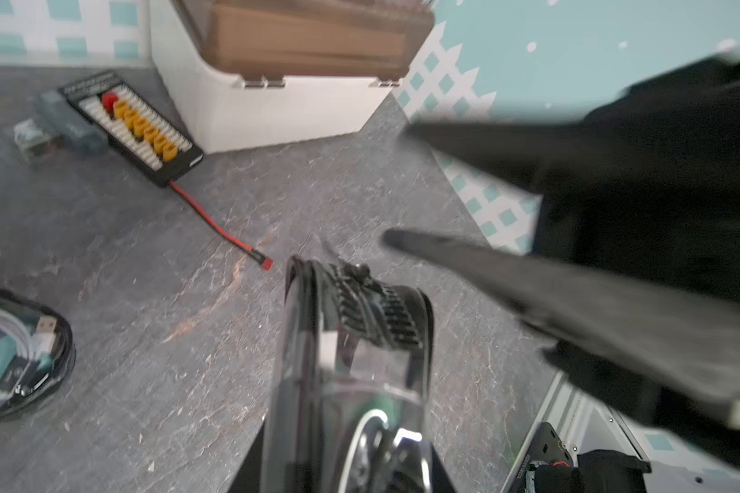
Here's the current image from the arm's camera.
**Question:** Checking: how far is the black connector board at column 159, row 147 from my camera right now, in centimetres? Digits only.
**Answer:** 36.1

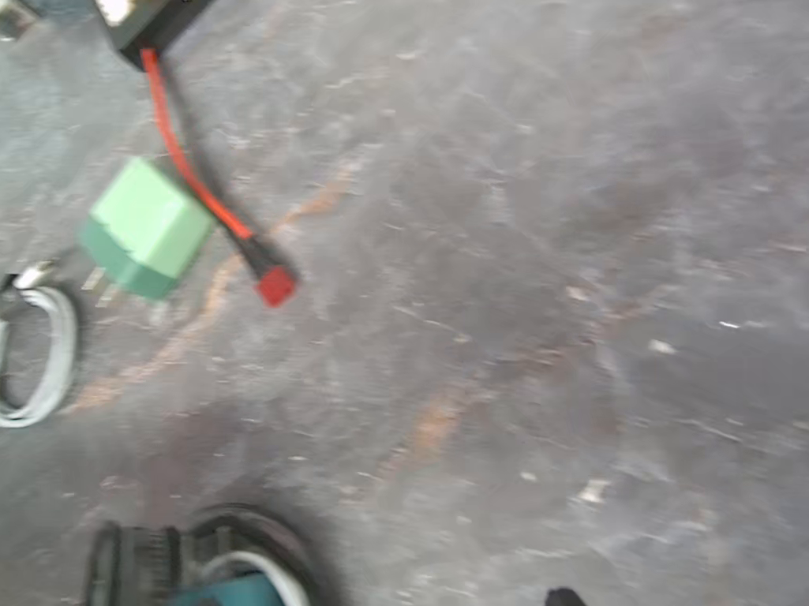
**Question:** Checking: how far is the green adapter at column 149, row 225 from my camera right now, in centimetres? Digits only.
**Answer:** 22.2

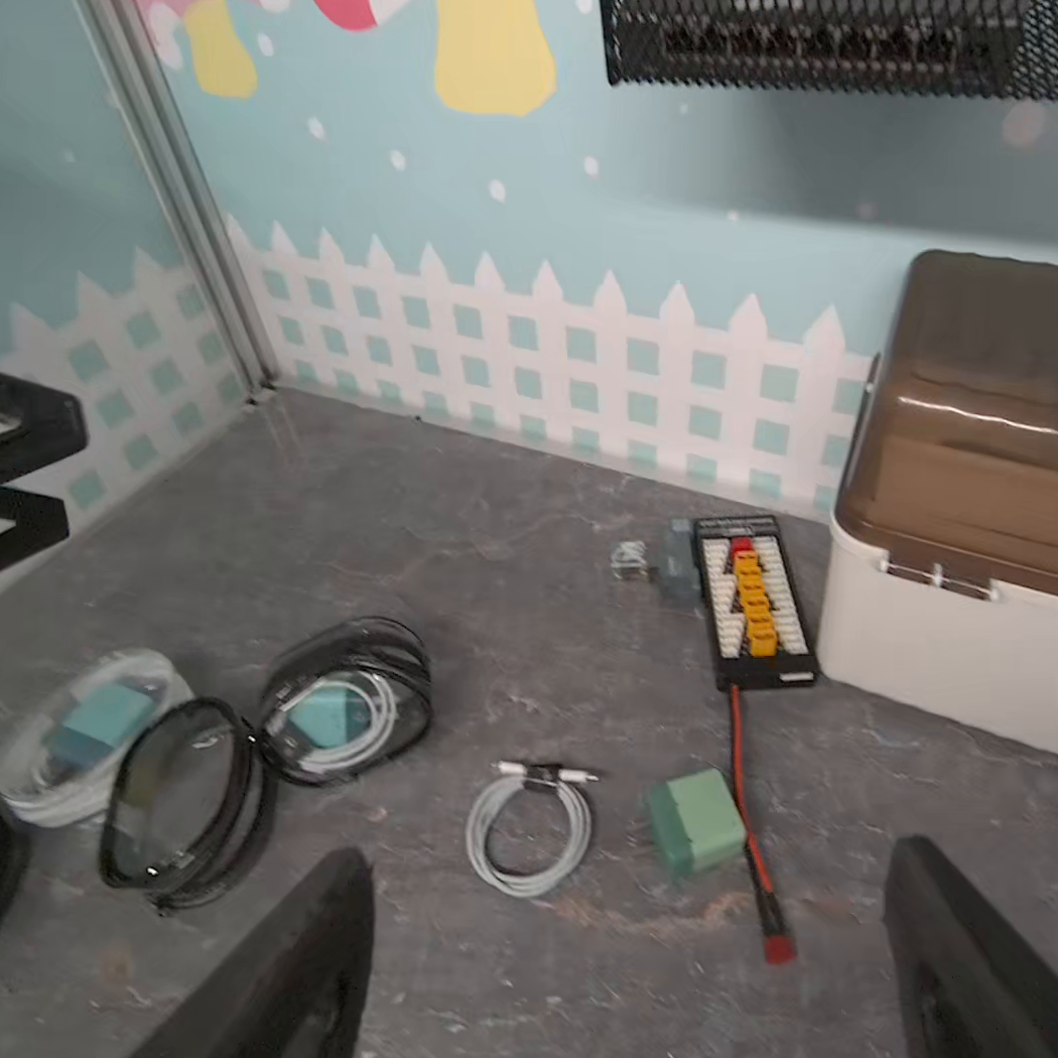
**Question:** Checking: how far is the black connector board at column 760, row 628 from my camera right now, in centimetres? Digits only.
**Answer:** 46.1

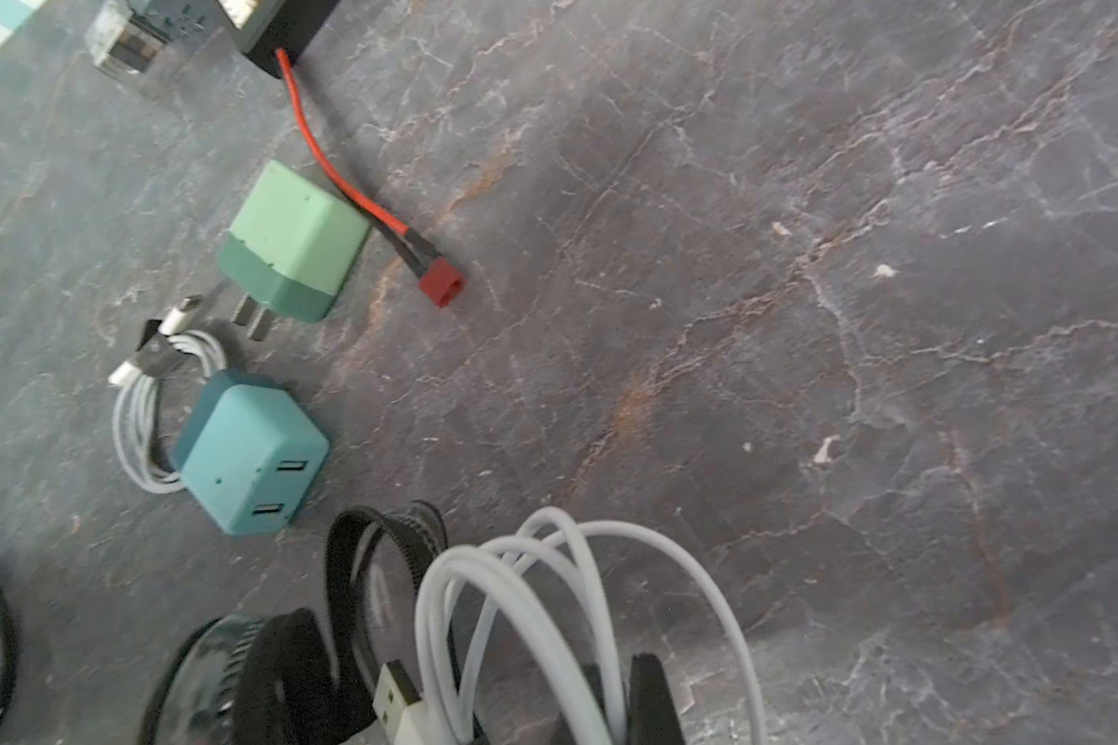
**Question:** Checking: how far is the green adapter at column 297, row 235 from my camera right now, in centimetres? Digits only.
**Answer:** 20.5

